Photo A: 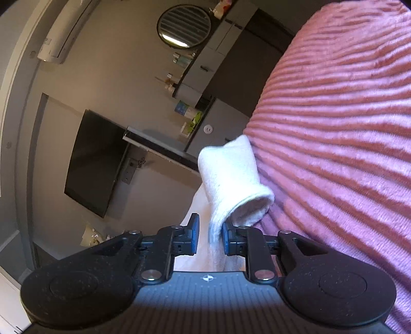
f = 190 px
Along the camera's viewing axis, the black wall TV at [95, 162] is 155.3 cm out.
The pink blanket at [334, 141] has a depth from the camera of 10.3 cm.
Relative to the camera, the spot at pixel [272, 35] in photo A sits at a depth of 115.3 cm.
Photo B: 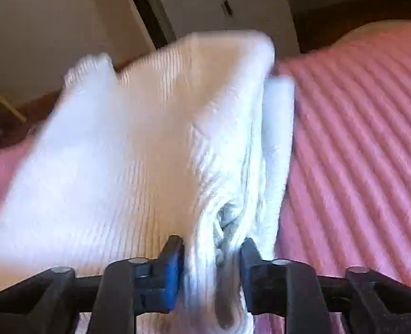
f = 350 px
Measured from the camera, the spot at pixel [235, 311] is 12.1 cm away.
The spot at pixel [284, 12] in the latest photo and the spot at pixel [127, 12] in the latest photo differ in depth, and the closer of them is the spot at pixel [284, 12] in the latest photo.
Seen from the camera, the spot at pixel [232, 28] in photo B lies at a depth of 111.0 cm.
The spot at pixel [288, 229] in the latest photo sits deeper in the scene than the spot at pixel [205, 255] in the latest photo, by 4.5 cm.
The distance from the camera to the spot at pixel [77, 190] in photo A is 162.2 cm.
